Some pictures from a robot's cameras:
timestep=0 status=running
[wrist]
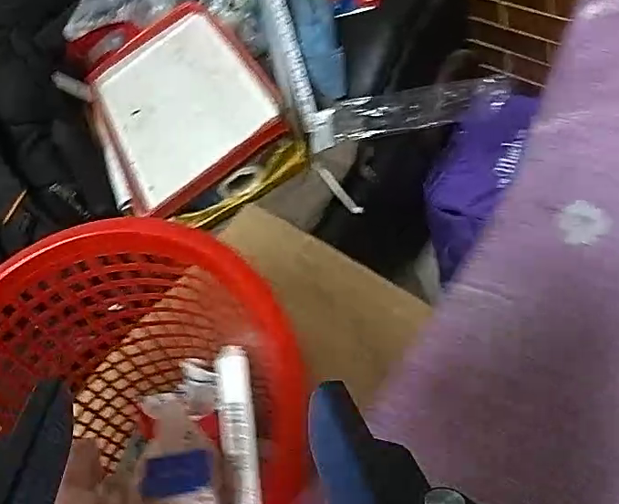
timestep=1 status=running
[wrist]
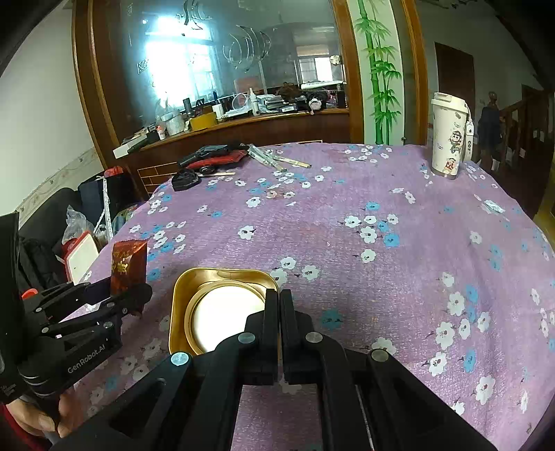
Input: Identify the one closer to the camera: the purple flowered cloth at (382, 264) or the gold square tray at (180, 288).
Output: The closer one is the gold square tray.
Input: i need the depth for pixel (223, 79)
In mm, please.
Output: Its depth is about 720 mm.
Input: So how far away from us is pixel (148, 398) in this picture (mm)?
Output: Roughly 44 mm from the viewpoint.
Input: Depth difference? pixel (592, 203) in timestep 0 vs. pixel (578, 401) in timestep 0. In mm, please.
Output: Just about 49 mm.
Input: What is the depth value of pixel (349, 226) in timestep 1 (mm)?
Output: About 274 mm from the camera.
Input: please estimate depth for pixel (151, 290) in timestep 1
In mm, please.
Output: Approximately 170 mm.
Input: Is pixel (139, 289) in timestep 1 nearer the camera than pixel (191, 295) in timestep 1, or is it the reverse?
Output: Closer: pixel (191, 295) in timestep 1
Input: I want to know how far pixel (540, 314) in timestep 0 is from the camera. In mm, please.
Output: Somewhere near 217 mm.
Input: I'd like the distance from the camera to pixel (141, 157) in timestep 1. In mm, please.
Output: Somewhere near 901 mm.
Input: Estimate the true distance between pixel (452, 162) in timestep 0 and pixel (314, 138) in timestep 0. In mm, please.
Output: I get 299 mm.
